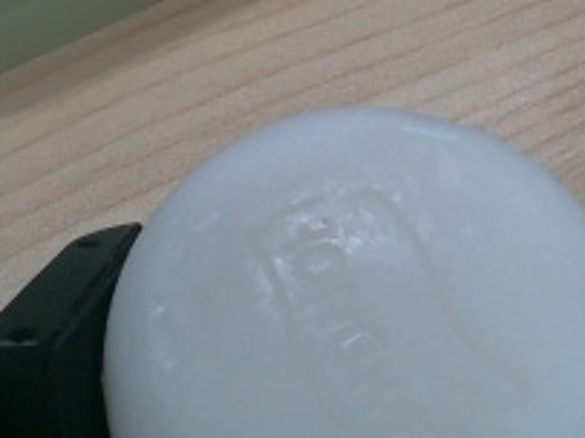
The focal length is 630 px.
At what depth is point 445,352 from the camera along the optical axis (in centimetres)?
6.6

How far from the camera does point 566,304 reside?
69 millimetres

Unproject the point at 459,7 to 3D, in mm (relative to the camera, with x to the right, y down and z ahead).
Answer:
(37, -47, 139)

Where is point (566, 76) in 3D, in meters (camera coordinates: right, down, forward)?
(0.057, -0.030, 0.130)

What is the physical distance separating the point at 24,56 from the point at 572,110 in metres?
0.113

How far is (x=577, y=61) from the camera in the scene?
0.132 meters

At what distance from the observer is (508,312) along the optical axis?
0.068 metres

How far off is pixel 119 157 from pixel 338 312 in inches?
2.74

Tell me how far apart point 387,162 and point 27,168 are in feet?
0.252

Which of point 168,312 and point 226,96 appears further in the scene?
point 226,96

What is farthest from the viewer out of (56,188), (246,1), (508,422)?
(246,1)

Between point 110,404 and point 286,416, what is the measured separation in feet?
0.067

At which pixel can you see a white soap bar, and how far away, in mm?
(381, 352), 66 mm

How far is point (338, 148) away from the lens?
0.251 ft

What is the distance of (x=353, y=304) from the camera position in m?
0.068

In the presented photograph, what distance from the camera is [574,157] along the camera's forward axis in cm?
12.2

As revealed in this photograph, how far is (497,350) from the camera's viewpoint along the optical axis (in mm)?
66

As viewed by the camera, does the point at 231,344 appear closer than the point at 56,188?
Yes
